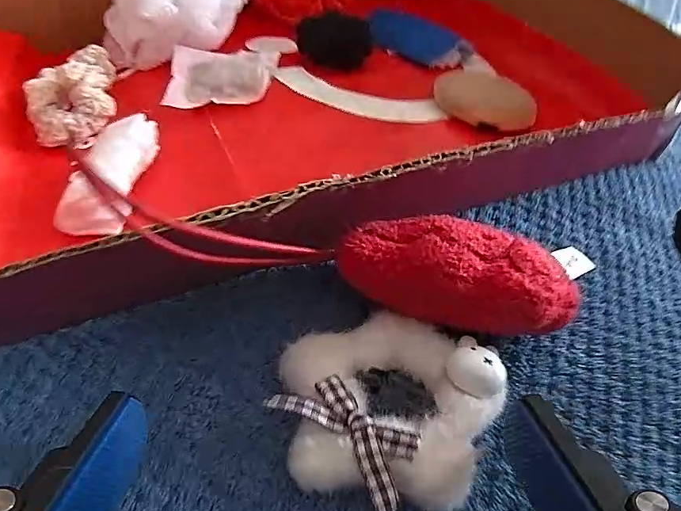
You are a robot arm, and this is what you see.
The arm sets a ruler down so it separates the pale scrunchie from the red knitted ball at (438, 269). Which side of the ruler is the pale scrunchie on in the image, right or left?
left
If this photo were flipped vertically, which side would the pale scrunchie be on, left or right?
left
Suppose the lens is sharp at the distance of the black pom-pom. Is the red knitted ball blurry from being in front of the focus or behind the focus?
in front of the focus
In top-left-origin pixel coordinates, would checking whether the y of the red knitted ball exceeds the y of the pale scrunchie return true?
yes
